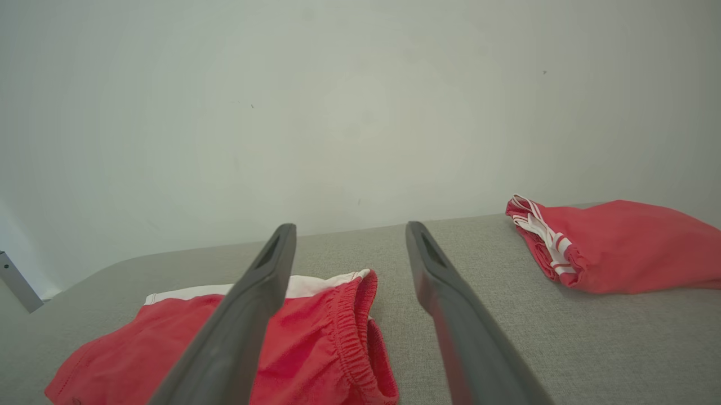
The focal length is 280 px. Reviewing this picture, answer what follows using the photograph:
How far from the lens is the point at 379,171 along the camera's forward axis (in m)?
0.607

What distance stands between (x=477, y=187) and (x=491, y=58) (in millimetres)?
244

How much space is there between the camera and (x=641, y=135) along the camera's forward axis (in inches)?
20.01

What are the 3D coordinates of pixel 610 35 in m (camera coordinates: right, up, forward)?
(0.439, 0.333, 0.461)

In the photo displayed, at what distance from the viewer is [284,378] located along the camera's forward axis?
0.196 metres

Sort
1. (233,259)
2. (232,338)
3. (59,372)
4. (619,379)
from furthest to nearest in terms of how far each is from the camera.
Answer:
(233,259)
(59,372)
(619,379)
(232,338)

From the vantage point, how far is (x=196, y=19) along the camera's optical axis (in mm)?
539

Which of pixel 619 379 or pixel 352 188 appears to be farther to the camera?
pixel 352 188

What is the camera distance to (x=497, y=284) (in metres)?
0.287

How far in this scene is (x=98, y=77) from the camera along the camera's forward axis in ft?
2.019

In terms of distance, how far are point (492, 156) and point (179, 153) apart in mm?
720

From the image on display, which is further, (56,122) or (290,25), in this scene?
(56,122)

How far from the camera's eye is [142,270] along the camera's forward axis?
49.5 cm

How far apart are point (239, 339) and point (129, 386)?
0.795 ft

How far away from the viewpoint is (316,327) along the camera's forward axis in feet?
0.645

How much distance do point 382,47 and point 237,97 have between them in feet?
1.053

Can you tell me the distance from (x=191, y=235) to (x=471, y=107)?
76.1 cm

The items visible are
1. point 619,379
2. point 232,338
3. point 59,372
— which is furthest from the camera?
point 59,372

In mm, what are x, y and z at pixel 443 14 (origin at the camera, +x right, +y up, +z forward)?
(146, 376, 484)

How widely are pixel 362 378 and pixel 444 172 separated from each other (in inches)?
19.68

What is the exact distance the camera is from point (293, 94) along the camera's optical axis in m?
0.569

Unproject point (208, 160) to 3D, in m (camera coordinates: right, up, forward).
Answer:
(-0.368, 0.154, 0.656)

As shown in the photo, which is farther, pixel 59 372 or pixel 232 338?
pixel 59 372
